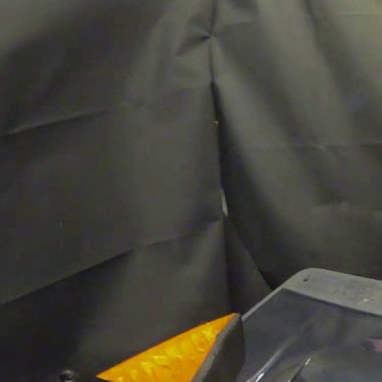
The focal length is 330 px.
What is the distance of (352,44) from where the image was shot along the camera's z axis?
67.8cm

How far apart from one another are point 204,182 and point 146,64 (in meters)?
0.355

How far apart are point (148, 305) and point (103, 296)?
11.5 cm

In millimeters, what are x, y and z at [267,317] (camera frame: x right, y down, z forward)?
(92, 199, 423)

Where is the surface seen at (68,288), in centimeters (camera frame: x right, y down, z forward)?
(-29.2, 23.0, 67.8)

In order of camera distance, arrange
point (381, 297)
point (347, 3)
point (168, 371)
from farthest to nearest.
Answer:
point (347, 3), point (381, 297), point (168, 371)

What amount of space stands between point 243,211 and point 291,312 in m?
0.474

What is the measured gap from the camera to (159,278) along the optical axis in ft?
2.552

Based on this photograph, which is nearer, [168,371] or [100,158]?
[168,371]

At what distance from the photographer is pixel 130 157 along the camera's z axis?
744mm

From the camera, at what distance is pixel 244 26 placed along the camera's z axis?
2.541ft

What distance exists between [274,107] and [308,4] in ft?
1.093

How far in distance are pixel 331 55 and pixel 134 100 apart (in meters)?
0.490

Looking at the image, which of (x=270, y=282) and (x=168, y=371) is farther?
(x=270, y=282)

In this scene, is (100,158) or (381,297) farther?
(100,158)

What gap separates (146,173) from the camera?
2.500 ft

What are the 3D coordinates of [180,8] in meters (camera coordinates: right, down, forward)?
(-0.081, -0.529, 0.759)

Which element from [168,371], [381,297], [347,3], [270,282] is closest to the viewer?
[168,371]

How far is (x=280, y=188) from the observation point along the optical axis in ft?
2.685

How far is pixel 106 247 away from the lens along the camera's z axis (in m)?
0.725

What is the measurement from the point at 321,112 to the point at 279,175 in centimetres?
21.0

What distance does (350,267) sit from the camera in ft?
2.586

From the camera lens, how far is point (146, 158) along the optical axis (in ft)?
2.497
